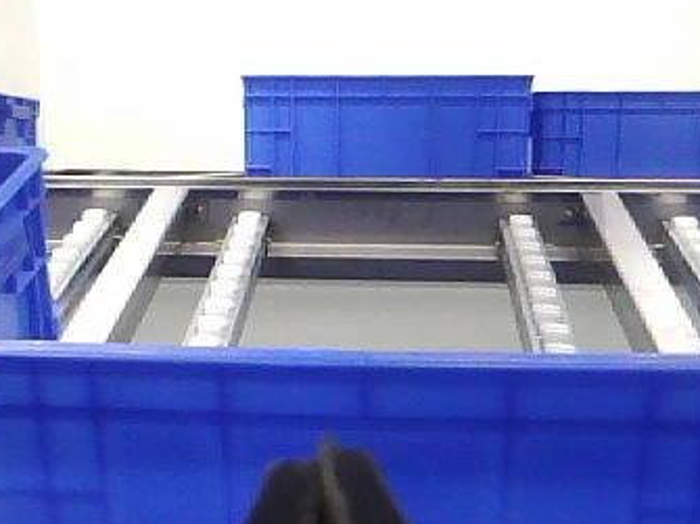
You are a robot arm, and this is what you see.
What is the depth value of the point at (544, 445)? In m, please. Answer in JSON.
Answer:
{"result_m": 0.504}
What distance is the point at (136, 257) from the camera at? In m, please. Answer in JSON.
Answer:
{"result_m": 0.992}
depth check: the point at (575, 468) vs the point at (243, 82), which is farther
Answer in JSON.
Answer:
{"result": "point at (243, 82)"}
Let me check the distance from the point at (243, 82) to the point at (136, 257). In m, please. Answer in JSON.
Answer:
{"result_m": 0.608}
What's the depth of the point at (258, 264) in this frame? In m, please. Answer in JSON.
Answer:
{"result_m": 1.107}
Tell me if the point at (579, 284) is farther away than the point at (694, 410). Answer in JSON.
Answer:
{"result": true}
